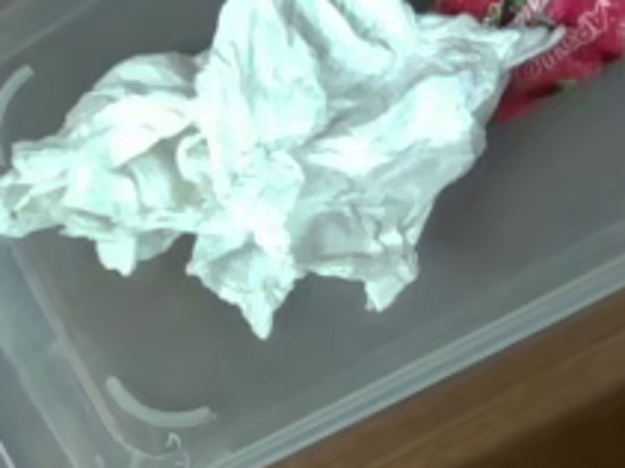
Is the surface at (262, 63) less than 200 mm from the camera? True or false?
False
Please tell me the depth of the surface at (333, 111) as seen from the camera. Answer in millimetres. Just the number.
317
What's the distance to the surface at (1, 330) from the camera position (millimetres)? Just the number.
325
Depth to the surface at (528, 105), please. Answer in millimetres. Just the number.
335
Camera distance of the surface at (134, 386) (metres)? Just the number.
0.341
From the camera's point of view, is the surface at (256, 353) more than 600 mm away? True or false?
False
